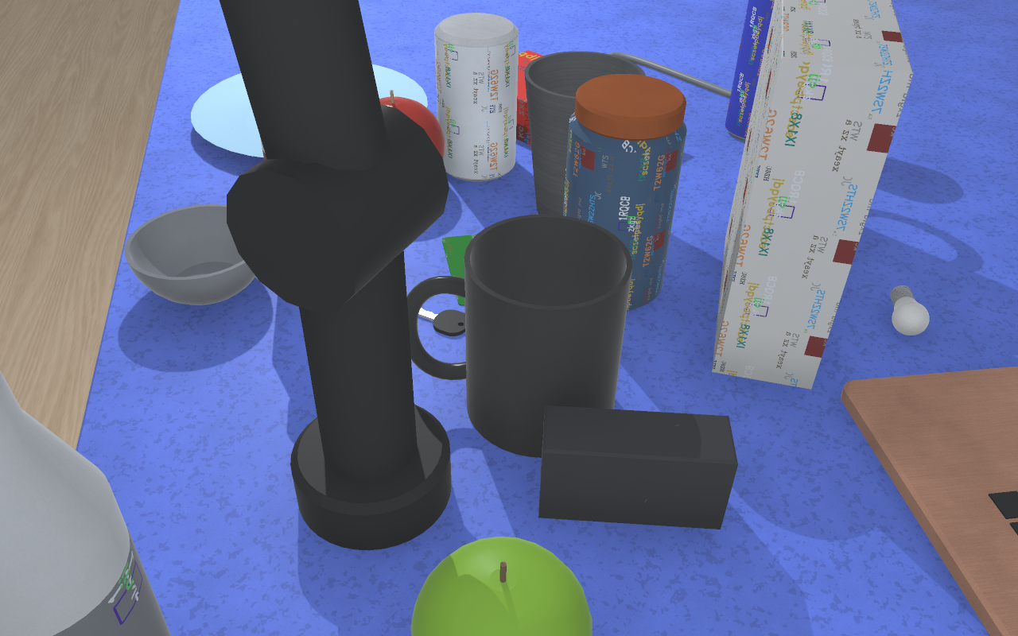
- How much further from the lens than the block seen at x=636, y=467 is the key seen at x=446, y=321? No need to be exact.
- 0.15 m
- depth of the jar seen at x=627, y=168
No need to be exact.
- 0.51 m
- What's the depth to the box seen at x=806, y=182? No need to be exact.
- 0.45 m
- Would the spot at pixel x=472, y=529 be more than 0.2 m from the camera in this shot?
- yes
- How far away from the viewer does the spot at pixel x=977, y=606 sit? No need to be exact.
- 0.41 m
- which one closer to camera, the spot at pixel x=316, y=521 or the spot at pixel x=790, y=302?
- the spot at pixel x=316, y=521
